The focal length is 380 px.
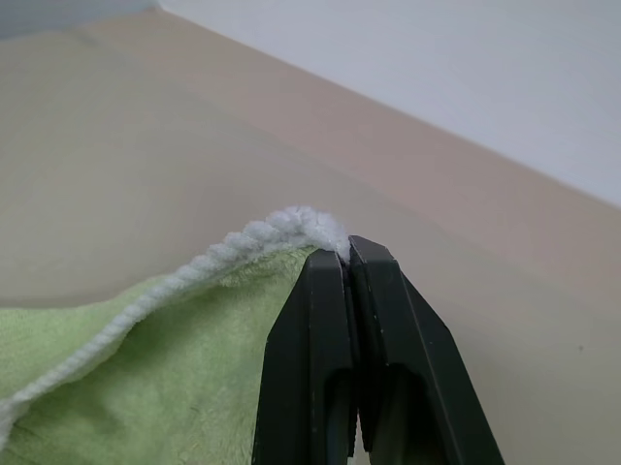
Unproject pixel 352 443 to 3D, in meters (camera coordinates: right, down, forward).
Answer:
(0.008, 0.037, 0.066)

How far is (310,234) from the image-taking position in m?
0.092

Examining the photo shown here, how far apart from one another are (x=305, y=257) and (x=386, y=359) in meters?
0.040

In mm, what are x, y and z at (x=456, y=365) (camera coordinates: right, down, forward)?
(24, 21, 61)

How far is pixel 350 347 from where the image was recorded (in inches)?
2.46

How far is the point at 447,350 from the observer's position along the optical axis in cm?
6.2

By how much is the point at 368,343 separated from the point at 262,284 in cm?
4.4

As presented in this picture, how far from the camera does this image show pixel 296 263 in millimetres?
97

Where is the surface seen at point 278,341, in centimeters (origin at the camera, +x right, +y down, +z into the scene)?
(-0.4, 1.8, 6.4)

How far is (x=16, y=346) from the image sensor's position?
0.609ft

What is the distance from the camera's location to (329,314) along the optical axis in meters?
0.066

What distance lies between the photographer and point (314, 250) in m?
0.092

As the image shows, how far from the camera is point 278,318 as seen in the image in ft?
0.225

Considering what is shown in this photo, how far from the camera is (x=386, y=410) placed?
0.062 metres
